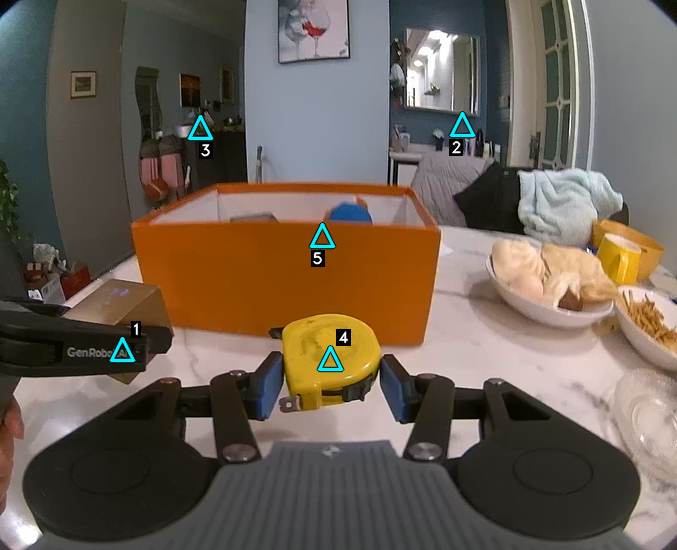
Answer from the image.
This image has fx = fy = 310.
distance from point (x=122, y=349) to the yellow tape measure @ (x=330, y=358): 3.9 inches
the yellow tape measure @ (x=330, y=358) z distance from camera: 5.2 inches
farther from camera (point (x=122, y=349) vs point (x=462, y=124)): point (x=462, y=124)
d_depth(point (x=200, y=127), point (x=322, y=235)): 98.1 inches
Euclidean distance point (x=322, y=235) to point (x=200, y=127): 127.5 inches
